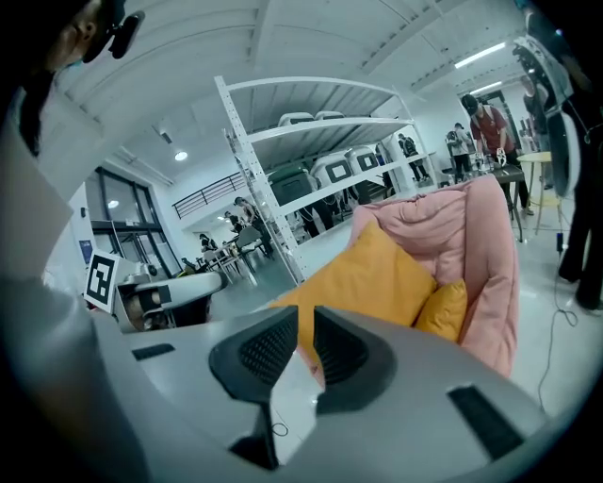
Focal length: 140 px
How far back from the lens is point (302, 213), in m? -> 1.443
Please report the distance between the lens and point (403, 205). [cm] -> 53.2
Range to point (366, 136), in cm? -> 132.3
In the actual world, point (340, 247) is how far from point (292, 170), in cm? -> 58.5
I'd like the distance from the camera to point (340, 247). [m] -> 0.884
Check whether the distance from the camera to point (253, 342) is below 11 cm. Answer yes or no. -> Yes
